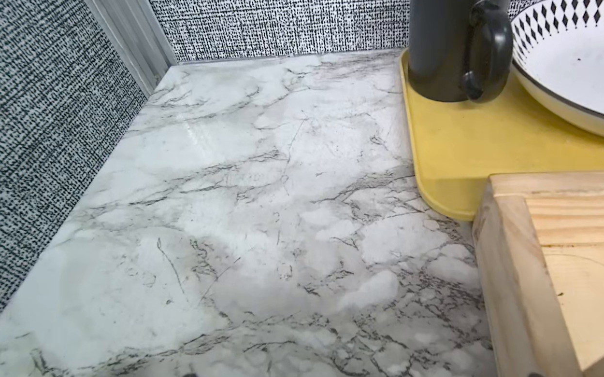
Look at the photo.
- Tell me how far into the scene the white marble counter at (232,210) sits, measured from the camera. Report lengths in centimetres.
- Roughly 25.1 cm from the viewpoint.
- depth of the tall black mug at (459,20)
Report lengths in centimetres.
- Depth: 22.8 cm.
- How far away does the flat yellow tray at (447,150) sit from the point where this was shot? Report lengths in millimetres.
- The flat yellow tray at (447,150) sits about 237 mm away.
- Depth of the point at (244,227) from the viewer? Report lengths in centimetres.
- Roughly 23.8 cm from the viewpoint.
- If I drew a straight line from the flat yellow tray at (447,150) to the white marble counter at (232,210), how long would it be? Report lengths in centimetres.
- About 16.9 cm apart.
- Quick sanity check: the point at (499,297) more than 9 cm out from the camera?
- Yep
